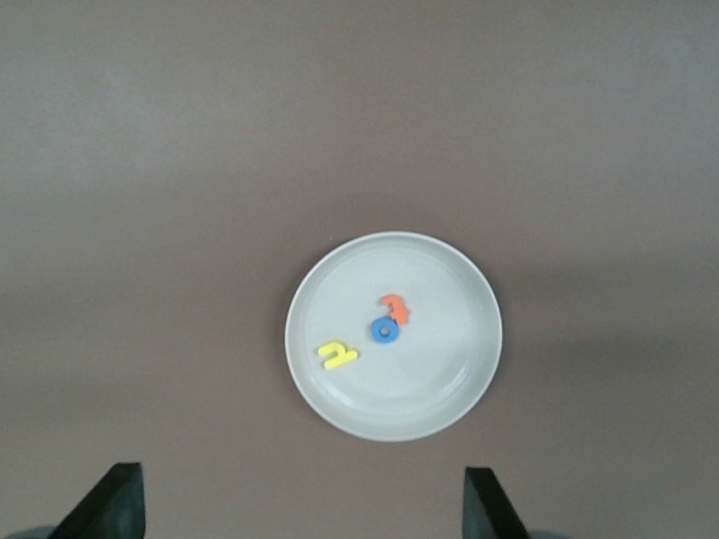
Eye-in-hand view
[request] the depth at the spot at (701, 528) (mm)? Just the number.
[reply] 562
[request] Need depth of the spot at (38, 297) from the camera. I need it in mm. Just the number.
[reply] 512
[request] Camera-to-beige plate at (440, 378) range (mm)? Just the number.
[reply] 527
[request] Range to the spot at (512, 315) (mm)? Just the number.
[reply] 522
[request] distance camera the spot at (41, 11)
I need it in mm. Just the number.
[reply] 469
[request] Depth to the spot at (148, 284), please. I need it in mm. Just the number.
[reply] 512
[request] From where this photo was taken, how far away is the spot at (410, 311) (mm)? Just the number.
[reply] 514
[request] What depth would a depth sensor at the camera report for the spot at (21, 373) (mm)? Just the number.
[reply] 525
